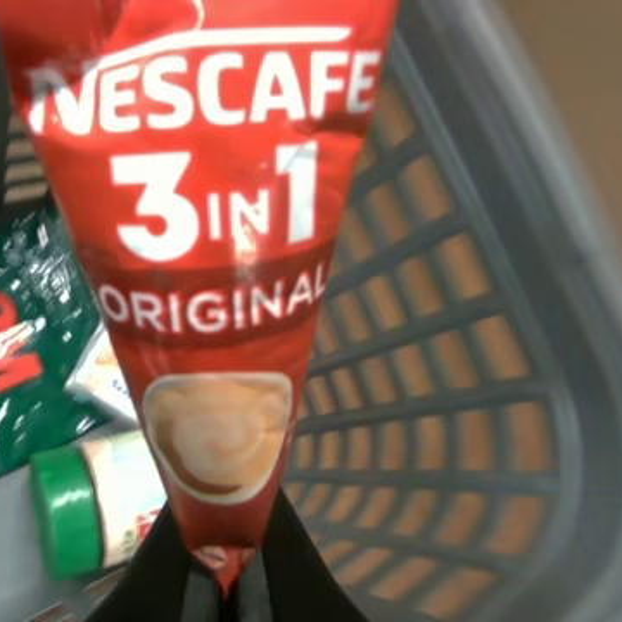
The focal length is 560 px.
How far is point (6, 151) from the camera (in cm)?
31.4
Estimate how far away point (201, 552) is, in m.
0.069
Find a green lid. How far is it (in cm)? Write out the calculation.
Location: (68, 520)
Edge pixels: (56, 450), (77, 576)
Span in the image = √((77 - 56)² + (576 - 450)²) = 128 px
Real span ≈ 6.4 cm
Distance = focal length · real span / span in the image = 560 · 6.4 / 128 = 28.0 cm
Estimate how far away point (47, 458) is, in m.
0.298
